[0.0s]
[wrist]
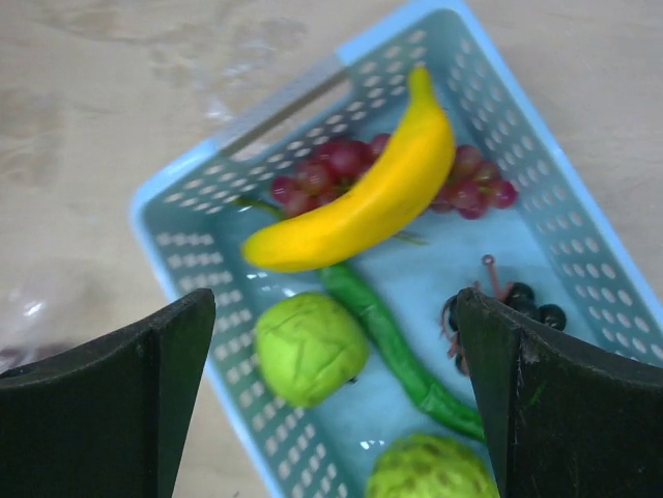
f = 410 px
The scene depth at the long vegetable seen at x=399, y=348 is 26.4 centimeters.
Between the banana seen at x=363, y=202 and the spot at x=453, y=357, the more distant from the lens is the spot at x=453, y=357.
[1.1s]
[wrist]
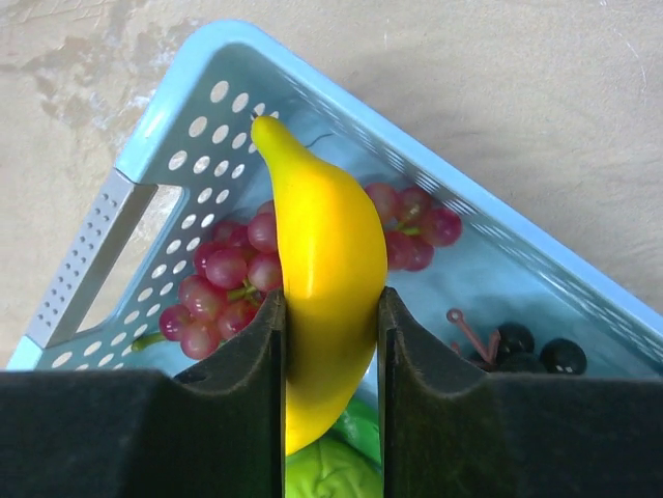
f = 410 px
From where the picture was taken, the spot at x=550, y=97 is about 18.8 centimeters away.
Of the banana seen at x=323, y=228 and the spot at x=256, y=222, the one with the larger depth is the spot at x=256, y=222.
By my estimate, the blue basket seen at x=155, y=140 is 13.8 centimeters from the camera.
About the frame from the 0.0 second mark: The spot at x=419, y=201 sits 21.5 centimeters from the camera.
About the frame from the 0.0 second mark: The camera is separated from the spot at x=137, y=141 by 32.0 centimeters.
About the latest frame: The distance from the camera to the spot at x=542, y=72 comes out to 18.7 centimeters.
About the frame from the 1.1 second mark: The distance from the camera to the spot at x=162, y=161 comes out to 14.7 centimeters.
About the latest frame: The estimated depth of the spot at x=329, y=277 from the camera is 11.9 centimeters.
